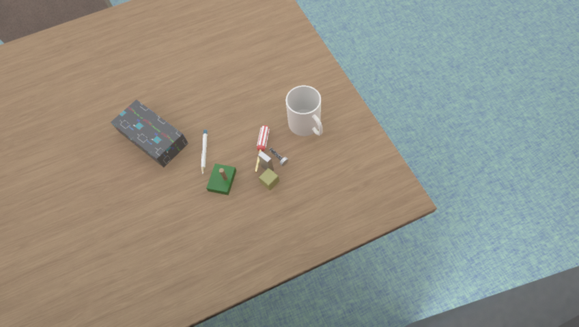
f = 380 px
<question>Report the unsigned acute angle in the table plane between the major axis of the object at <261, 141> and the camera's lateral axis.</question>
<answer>~81 deg</answer>
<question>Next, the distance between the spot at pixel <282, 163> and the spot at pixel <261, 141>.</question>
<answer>~8cm</answer>
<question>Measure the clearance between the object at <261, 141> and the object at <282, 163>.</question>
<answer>~1cm</answer>
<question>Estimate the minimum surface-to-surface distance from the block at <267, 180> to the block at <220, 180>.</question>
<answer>~7cm</answer>
